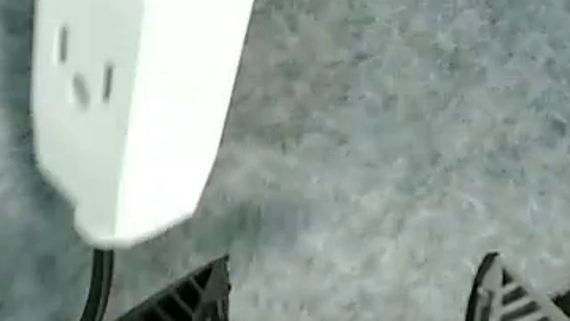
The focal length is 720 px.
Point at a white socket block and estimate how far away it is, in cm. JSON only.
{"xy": [134, 69], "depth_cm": 10.6}
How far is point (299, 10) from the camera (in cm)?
13.3
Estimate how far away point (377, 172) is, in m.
0.154
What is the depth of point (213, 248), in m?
0.158
